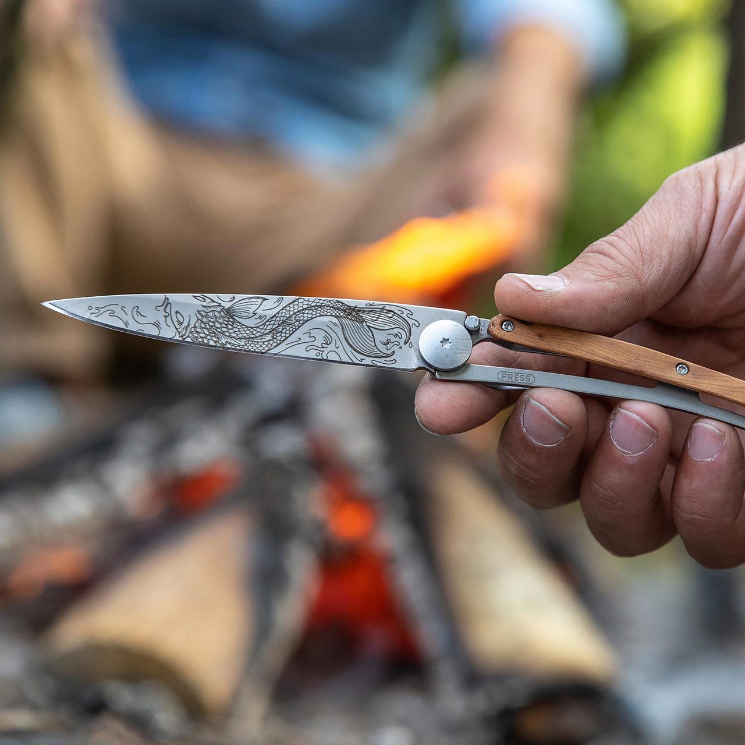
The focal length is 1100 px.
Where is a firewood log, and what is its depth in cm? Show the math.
Pixel: (507, 587)
Endpoints: (431, 462), (572, 678)
Size in the image = sqrt((572 - 431)^2 + (678 - 462)^2) = 258 px
Physical size: about 22.0 cm
Distance from the camera = focal length * physical size / size in the image = 1100 * 22.0 / 258 = 93.8 cm
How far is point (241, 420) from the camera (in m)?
1.049
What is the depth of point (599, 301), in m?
0.694
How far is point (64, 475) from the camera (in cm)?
100.0
